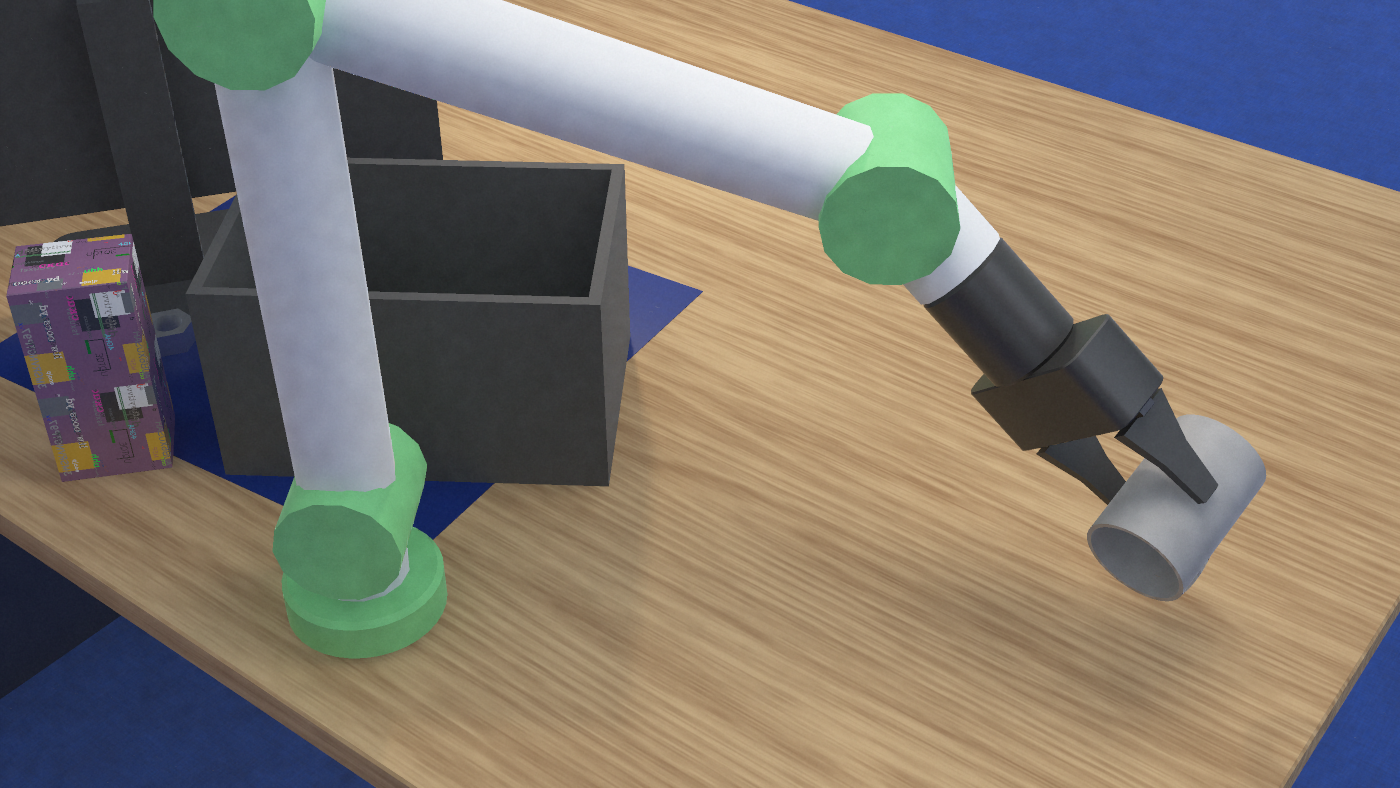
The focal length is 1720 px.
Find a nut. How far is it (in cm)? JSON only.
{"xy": [173, 331], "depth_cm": 146.2}
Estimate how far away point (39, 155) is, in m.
1.463
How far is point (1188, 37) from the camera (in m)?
3.788
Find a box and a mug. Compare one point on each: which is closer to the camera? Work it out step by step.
Box: pixel (93, 356), depth ≈ 127.5 cm
Mug: pixel (1176, 514), depth ≈ 108.6 cm
Depths: 108.6 < 127.5
Closer to the camera: mug
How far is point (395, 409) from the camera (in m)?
1.296
